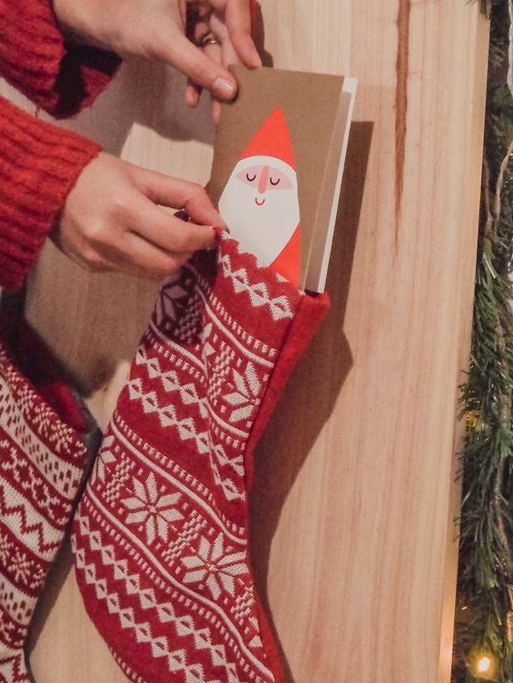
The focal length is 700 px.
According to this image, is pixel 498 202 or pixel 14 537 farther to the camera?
pixel 14 537

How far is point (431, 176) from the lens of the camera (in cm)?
64

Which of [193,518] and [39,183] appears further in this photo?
[193,518]

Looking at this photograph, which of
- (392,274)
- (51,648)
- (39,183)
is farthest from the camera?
(51,648)

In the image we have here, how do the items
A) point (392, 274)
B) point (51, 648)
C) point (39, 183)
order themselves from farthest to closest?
point (51, 648), point (392, 274), point (39, 183)

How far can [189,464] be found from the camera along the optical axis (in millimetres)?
669

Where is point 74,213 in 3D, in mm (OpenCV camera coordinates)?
(-145, -102, 557)

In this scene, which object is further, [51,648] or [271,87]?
[51,648]

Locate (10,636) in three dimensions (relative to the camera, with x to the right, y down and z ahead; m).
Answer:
(-0.27, 0.32, 0.80)

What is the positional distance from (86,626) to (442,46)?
2.35 feet

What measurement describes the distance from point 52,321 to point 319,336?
0.34m

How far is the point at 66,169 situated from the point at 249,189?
16 cm

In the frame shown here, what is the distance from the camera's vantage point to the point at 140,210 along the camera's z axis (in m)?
0.54

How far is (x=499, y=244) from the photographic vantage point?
662mm

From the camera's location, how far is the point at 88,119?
2.70ft

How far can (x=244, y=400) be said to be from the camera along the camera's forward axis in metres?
0.61

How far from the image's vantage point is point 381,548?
672 mm

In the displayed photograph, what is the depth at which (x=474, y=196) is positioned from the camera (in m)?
0.62

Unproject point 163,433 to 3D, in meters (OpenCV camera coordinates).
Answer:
(-0.09, 0.09, 0.68)

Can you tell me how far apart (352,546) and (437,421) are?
0.15m

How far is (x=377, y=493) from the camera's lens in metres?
0.67

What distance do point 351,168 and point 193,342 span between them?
0.23 metres

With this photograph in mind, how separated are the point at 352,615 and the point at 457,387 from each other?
242mm
